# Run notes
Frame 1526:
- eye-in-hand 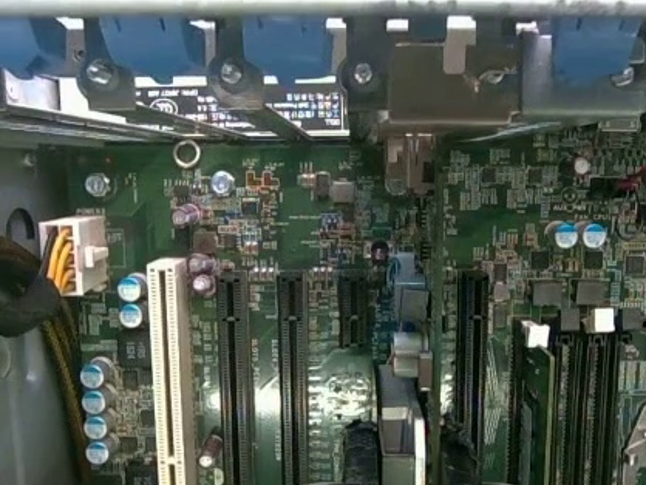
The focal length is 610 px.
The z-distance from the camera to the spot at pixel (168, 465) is 20.6 cm.
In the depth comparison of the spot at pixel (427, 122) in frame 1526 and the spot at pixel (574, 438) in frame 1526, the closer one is the spot at pixel (427, 122) in frame 1526.
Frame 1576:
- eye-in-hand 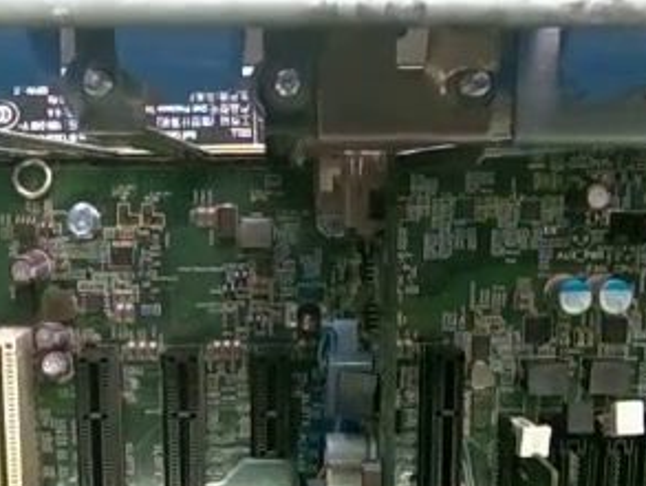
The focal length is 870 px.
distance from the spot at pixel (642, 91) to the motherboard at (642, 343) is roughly 12.8 cm
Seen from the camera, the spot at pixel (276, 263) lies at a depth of 20.5 cm.
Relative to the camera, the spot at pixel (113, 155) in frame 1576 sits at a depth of 19.5 cm.
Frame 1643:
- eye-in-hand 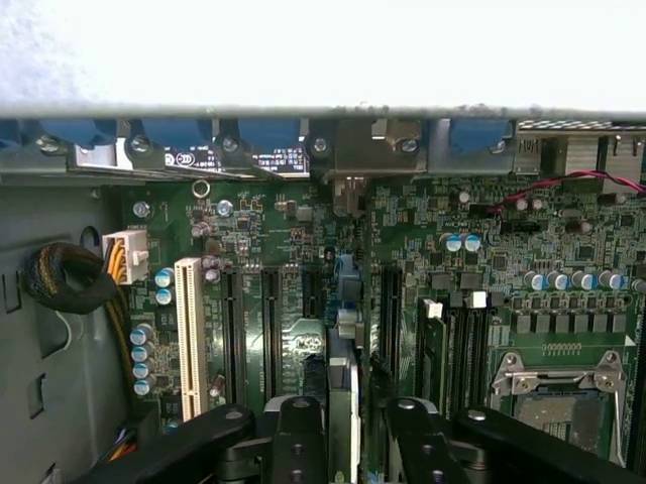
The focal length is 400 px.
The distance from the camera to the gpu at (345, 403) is 13.7 cm.
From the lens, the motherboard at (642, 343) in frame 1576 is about 21.1 cm away.
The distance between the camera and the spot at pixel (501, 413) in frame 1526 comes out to 20.9 cm.
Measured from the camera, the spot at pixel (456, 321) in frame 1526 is 20.5 cm away.
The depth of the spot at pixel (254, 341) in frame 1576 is 20.6 cm.
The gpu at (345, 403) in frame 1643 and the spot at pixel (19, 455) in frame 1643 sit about 11.7 cm from each other.
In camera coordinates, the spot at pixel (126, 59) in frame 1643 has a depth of 4.8 cm.
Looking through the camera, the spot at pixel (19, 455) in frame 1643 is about 14.0 cm away.
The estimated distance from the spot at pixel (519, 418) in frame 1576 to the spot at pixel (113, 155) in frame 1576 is 11.2 cm.
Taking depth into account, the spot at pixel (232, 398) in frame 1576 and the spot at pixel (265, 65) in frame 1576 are 12.7 cm apart.
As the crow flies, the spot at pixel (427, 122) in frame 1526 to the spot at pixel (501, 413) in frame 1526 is 14.5 cm.
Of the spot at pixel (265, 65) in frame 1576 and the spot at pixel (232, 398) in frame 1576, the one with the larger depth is the spot at pixel (232, 398) in frame 1576.
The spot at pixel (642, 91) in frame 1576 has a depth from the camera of 9.7 cm.
